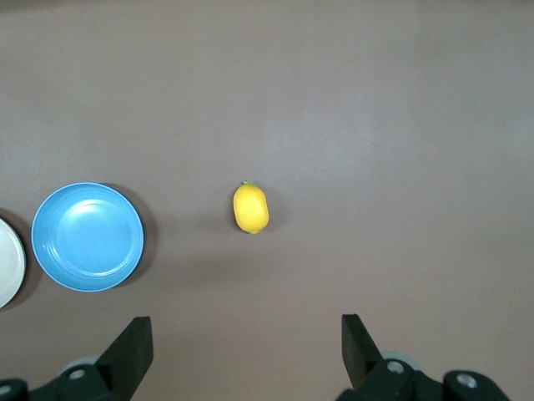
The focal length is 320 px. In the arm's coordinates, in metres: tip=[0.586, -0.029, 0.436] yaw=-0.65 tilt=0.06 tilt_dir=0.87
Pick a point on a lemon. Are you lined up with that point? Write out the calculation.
Lemon: at (251, 210)
Spot straight below the gripper: (259, 224)
Gap right in the image ≈ -0.013 m
Gap up in the image ≈ 0.023 m
Image right, in the arm's axes = (cos(yaw), sin(yaw)) = (cos(-0.65), sin(-0.65)) = (0.796, -0.605)
Image up, in the arm's axes = (-sin(yaw), cos(yaw)) = (0.605, 0.796)
Move = gap right × image right + gap up × image up = -0.013 × (0.796, -0.605) + 0.023 × (0.605, 0.796) = (0.004, 0.026) m
Goal = tip + move = (0.586, -0.029) + (0.004, 0.026) = (0.590, -0.003) m
Distance to move = √(0.004² + 0.026²) = 0.026 m
Lined up (within 0.02 m)? 0.026 ≥ 0.02, so no
